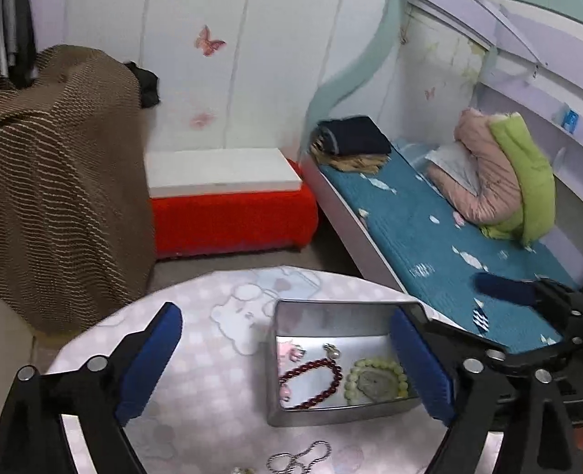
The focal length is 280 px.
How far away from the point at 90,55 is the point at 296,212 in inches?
38.28

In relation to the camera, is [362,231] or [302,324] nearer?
[302,324]

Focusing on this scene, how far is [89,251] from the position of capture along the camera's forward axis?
45.6 cm

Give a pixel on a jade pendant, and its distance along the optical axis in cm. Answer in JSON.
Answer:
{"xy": [374, 382], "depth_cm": 24.3}

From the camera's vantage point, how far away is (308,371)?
24.6 cm

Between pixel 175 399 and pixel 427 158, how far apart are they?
1389mm

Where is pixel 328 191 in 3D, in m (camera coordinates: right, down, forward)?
(0.152, -0.188, 1.159)

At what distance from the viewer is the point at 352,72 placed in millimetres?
1139

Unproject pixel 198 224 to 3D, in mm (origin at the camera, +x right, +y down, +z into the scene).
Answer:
(-356, -46, 1048)

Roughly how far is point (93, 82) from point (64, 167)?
249mm

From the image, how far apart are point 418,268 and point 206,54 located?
1108mm

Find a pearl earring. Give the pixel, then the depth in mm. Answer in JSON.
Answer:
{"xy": [331, 350], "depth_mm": 267}

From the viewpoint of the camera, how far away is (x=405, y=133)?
1.491 m

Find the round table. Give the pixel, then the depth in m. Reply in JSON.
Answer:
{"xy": [202, 407], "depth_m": 0.203}

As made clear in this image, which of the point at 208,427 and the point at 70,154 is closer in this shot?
the point at 208,427

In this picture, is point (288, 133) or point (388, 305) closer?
point (388, 305)

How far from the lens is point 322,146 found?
1.178 meters

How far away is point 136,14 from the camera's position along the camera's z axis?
69.0cm

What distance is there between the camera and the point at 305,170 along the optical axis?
1.341 meters

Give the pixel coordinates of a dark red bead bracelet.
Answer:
(312, 382)

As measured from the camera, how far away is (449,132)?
158.3 centimetres

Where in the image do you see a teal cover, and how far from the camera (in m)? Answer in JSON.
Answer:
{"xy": [445, 246], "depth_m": 0.929}

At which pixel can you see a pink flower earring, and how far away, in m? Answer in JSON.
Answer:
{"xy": [292, 352], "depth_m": 0.256}
